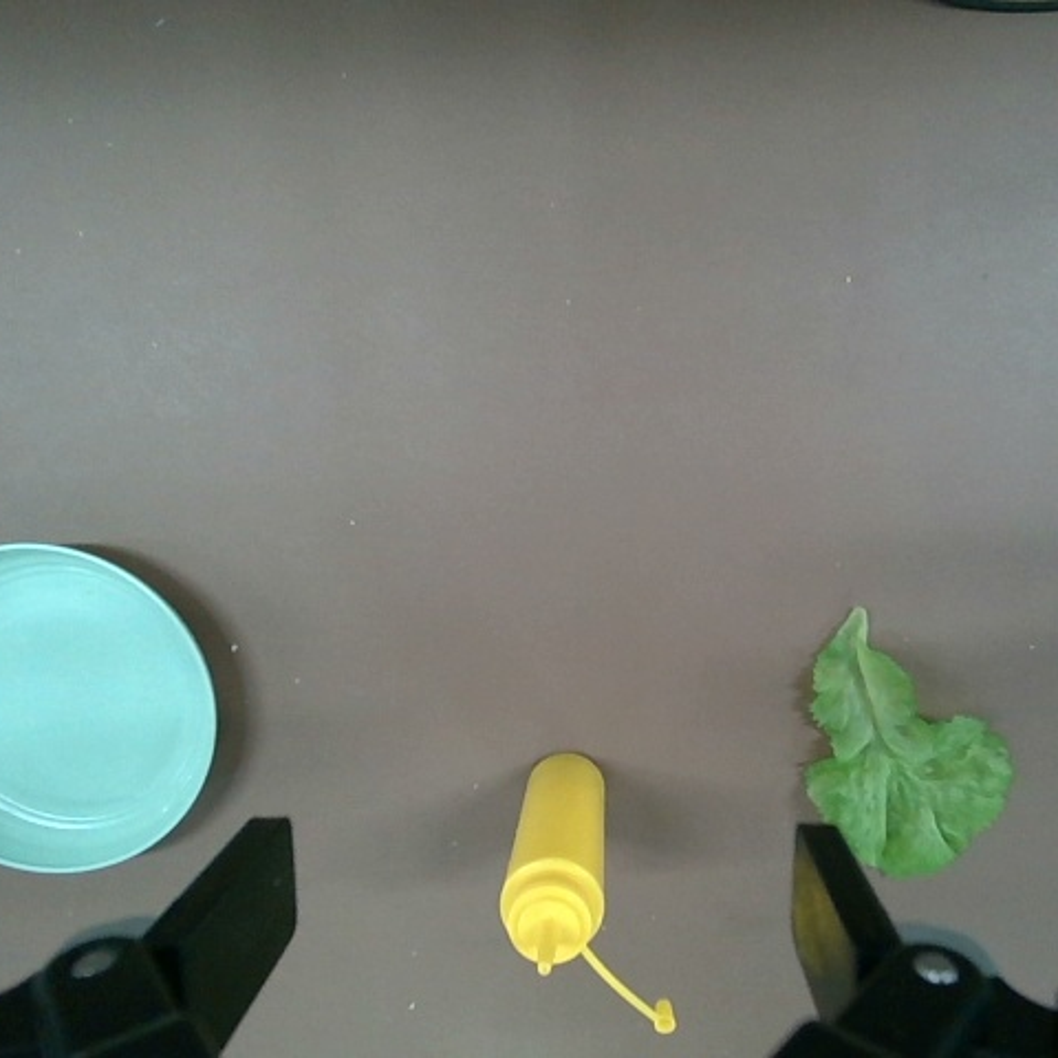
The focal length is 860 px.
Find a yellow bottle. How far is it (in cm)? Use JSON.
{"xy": [549, 902], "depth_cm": 37.3}
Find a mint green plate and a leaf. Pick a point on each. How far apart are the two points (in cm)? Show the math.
Mint green plate: pixel (56, 695), depth ≈ 51.0 cm
Leaf: pixel (907, 783), depth ≈ 51.1 cm
Offset in the image plane ≈ 51.5 cm
Depth offset = 51.1 − 51.0 = 0.1 cm
Straight-line distance = √(offset in the image plane² + depth offset²) = √(51.5² + 0.1²) = 51.5 cm
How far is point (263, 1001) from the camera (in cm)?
54.3
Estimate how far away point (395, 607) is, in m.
0.507
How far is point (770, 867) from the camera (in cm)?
52.8
